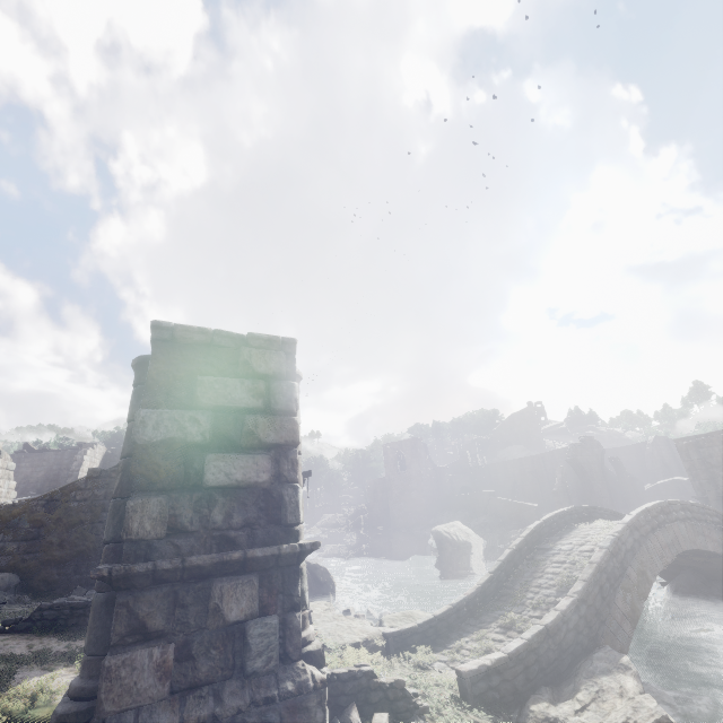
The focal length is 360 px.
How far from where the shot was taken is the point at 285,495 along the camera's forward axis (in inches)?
239

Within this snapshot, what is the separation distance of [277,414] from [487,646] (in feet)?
32.5

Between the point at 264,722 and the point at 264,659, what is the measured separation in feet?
2.14

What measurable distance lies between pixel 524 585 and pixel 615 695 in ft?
17.5

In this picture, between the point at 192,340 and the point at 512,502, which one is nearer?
the point at 192,340

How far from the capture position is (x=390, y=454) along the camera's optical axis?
5312 centimetres

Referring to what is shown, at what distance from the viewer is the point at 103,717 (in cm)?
428

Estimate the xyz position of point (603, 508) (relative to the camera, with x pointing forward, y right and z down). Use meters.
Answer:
(17.06, 11.44, 6.96)

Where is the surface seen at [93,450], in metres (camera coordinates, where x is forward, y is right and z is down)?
(28.64, -21.26, 7.03)

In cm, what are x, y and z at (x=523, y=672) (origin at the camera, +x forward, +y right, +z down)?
(875, 392, 753)

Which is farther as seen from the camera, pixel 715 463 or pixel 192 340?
pixel 715 463

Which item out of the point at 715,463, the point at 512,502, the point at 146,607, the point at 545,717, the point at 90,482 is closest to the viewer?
the point at 146,607

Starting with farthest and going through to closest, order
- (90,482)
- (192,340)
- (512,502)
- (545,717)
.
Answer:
1. (512,502)
2. (90,482)
3. (545,717)
4. (192,340)

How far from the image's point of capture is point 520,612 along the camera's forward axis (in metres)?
11.7

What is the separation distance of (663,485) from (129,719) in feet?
145

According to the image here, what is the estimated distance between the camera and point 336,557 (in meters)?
40.8

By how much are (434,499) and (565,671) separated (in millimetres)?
42011

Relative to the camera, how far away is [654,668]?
11.9 metres

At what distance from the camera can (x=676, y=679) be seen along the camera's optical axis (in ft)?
36.9

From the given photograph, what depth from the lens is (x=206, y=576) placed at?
5.24m

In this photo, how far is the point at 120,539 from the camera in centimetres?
548

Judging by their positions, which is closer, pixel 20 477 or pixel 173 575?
pixel 173 575

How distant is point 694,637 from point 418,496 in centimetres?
3530
